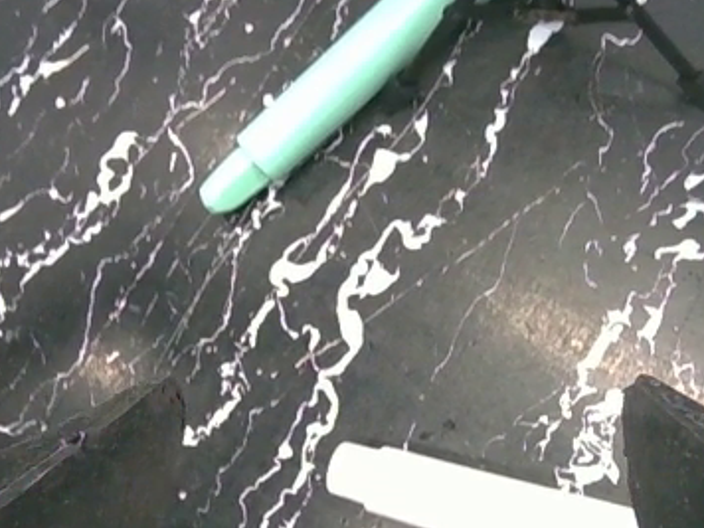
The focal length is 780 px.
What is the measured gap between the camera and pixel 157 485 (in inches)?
5.34

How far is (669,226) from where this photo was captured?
362 millimetres

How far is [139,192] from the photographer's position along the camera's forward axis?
0.453 m

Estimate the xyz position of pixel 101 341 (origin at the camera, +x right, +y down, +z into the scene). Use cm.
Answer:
(-13.7, 4.3, 43.7)

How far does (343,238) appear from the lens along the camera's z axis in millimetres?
410

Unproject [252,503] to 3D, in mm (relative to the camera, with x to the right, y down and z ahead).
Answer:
(-50, 120, 390)

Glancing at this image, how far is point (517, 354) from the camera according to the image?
0.369 meters

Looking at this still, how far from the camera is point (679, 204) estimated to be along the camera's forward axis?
0.363 metres

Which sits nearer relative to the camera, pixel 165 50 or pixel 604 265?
pixel 604 265

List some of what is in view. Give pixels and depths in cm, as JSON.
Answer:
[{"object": "white handle", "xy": [497, 519], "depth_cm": 32.6}]

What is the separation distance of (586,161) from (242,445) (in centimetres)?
22.6

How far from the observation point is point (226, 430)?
0.403 meters

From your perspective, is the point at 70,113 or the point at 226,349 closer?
the point at 226,349

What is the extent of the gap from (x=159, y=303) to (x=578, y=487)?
24.0 centimetres

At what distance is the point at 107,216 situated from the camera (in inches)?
17.93

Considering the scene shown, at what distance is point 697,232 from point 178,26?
316mm

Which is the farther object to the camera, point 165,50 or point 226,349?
point 165,50

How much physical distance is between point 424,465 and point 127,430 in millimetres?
245
